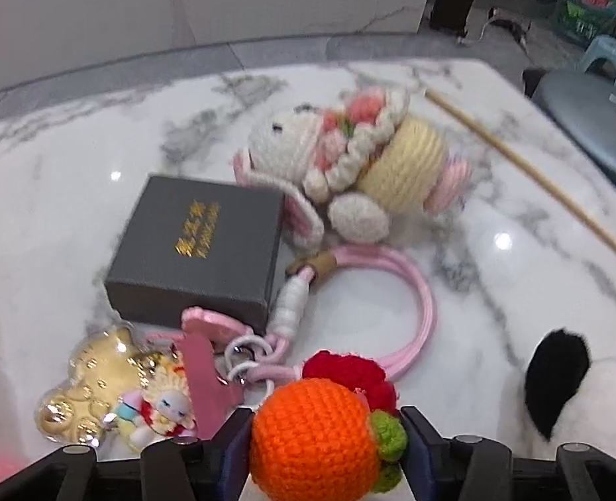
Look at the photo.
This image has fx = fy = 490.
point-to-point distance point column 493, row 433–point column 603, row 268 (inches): 6.6
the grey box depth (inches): 8.8
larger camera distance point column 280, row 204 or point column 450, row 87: point column 450, row 87
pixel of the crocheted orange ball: column 312, row 436
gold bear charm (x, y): column 89, row 389
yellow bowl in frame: no
